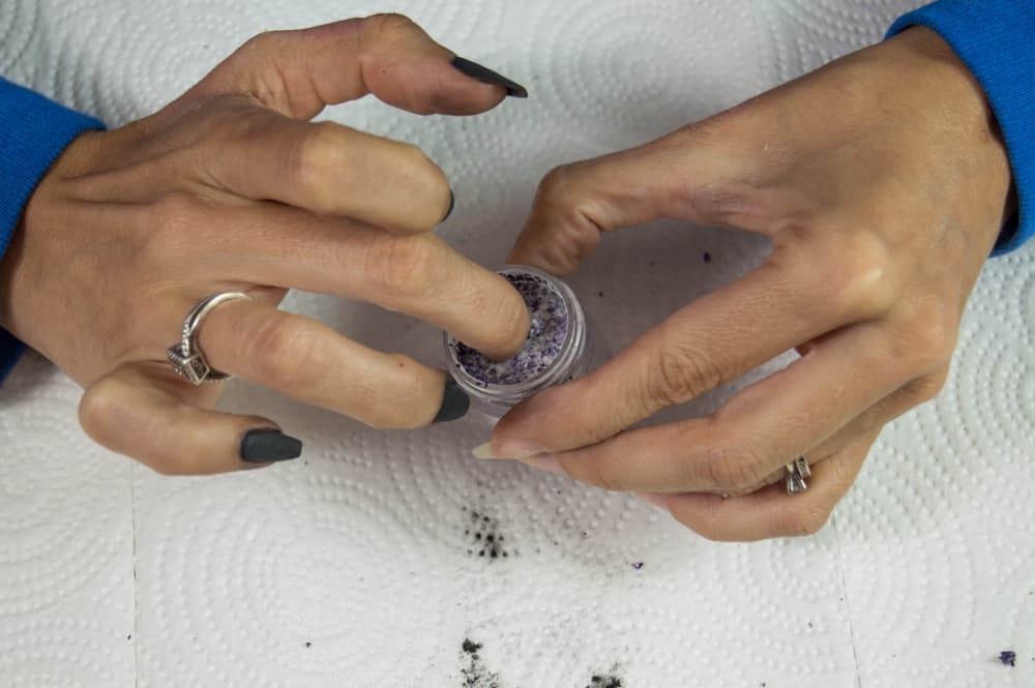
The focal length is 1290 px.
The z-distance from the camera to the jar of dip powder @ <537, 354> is 27.2 centimetres.
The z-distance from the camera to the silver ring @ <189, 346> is 24.5 centimetres.
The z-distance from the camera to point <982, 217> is 25.7 centimetres.
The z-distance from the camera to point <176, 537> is 30.0 centimetres.
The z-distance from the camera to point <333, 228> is 24.2 centimetres.
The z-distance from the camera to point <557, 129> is 32.1 centimetres.
